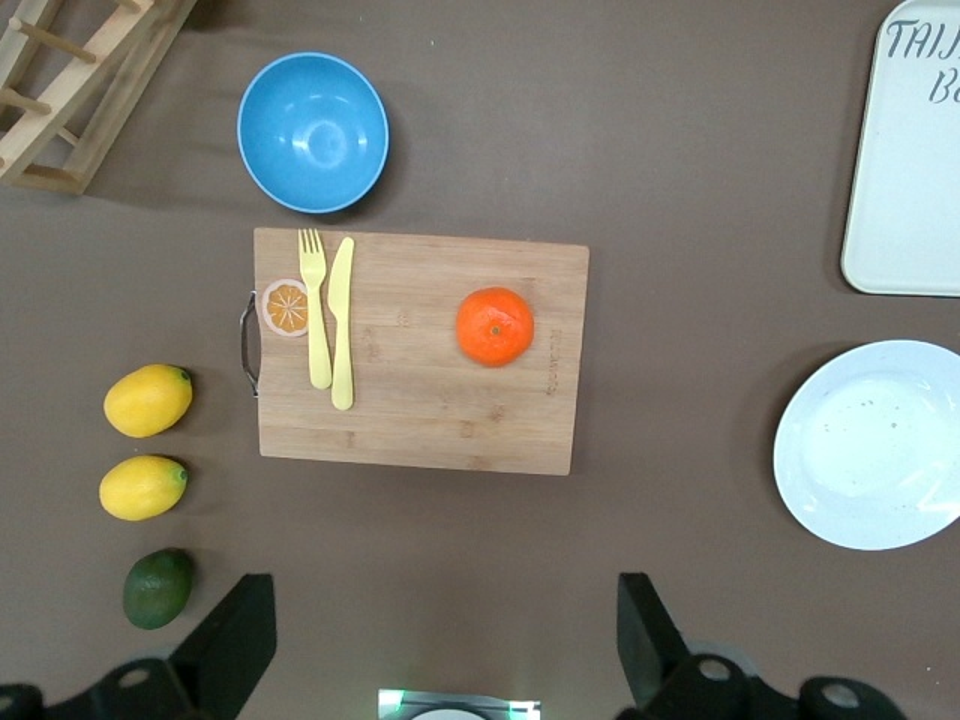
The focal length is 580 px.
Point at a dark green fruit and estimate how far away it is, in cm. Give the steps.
Pixel: (158, 585)
Edge pixels: (158, 551), (158, 627)
Apparent span = 627 - 551 = 76 px
Physical span: about 7.9 cm
Distance = focal length * physical span / apparent span = 580 * 7.9 / 76 = 60.3 cm
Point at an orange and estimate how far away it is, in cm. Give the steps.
Pixel: (495, 318)
Edge pixels: (495, 287), (495, 366)
Apparent span = 366 - 287 = 79 px
Physical span: about 7.4 cm
Distance = focal length * physical span / apparent span = 580 * 7.4 / 79 = 54.3 cm
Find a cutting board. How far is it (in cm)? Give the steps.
Pixel: (431, 408)
Edge pixels: (261, 340), (579, 361)
Apparent span = sqrt((579 - 261)^2 + (361 - 340)^2) = 319 px
Physical span: about 32.6 cm
Distance = focal length * physical span / apparent span = 580 * 32.6 / 319 = 59.3 cm
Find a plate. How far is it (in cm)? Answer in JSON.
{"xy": [867, 434], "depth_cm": 61.1}
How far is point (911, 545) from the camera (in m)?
0.637
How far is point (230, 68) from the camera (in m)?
0.551
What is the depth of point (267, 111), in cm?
52.7
